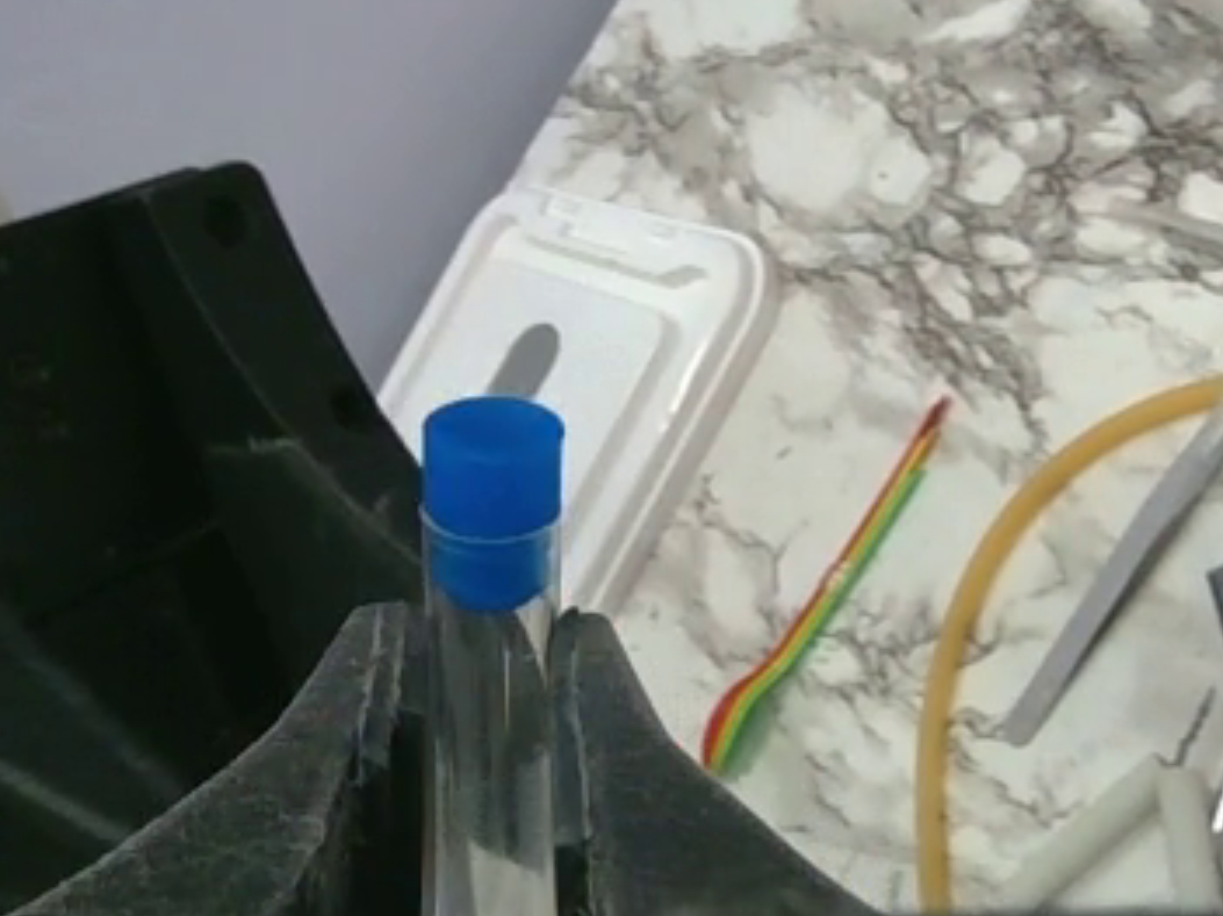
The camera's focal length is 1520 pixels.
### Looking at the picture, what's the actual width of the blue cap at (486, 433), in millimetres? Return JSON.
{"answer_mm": 12}

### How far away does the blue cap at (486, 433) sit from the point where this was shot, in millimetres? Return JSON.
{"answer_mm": 138}

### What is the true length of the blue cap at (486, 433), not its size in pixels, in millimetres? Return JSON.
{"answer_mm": 19}

